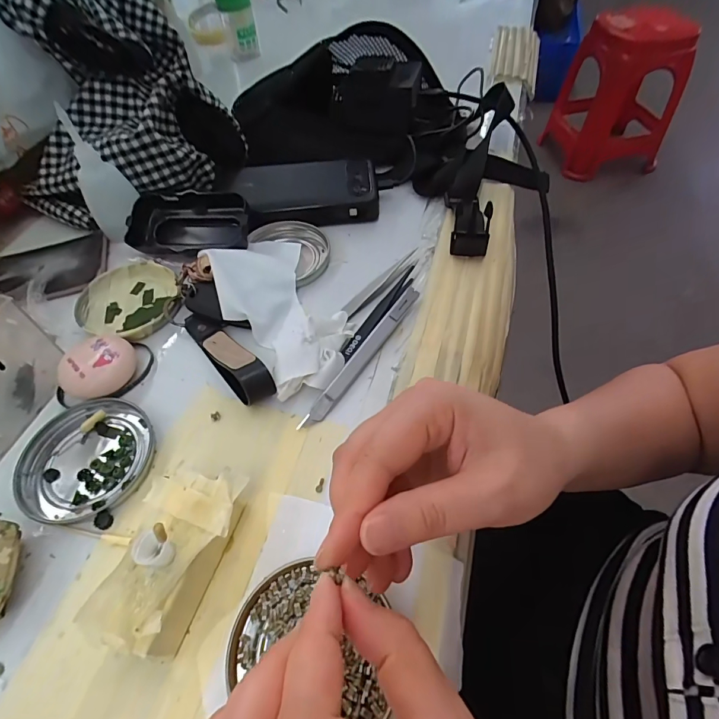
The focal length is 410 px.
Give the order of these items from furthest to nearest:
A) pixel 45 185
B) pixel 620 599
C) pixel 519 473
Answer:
pixel 45 185 → pixel 620 599 → pixel 519 473

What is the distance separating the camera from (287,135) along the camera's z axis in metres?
0.437

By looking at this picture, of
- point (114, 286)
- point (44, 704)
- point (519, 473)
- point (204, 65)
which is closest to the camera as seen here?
point (519, 473)

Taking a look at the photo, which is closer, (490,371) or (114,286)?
(490,371)

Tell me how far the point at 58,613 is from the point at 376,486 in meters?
0.190

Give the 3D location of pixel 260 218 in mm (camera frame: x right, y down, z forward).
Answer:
(-90, -128, 376)

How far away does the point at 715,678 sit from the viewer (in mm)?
168

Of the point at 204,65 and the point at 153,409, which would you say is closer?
the point at 153,409

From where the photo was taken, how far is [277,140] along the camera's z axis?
16.98 inches

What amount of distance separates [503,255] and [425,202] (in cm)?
10.3

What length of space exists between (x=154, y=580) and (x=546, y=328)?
3.283 ft

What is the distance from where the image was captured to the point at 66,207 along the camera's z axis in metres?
0.389

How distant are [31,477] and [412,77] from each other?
477 millimetres

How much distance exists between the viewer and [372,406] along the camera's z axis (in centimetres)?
28.1

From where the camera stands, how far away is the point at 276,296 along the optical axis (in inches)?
12.84

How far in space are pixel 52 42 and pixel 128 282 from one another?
0.203 m

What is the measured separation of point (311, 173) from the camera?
1.263 feet

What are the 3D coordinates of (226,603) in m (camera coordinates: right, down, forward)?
(-0.068, 0.125, 0.212)

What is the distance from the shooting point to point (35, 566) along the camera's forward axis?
0.228m

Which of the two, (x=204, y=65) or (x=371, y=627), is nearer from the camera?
(x=371, y=627)

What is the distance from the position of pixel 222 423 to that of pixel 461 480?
170mm

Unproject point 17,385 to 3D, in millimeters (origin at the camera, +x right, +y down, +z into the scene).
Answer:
(-225, 17, 271)

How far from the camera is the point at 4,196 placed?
1.340 feet
